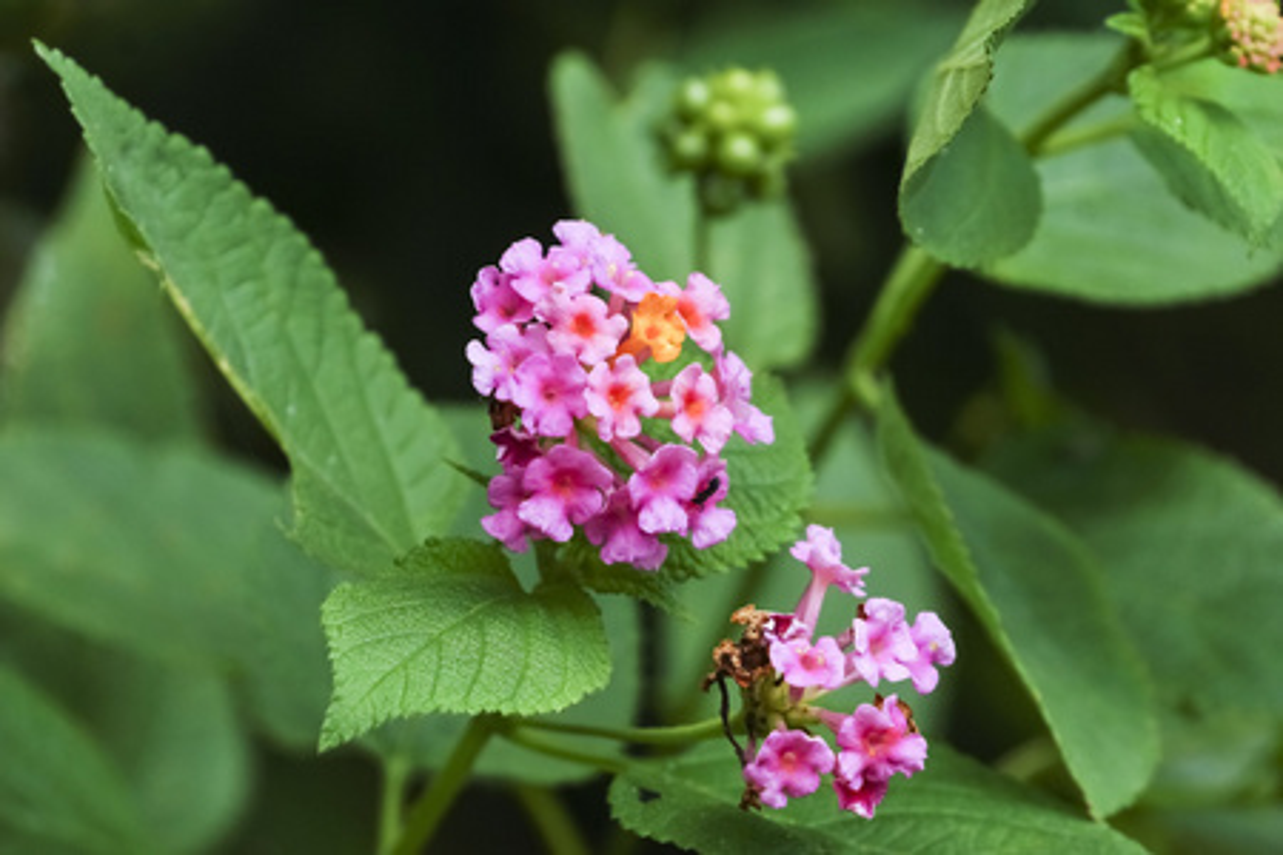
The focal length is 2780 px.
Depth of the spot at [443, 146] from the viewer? 0.416 meters
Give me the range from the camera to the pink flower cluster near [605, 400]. 0.215 meters
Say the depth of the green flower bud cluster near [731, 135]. 0.310 meters
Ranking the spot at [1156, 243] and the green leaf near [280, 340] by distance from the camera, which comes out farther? The spot at [1156, 243]
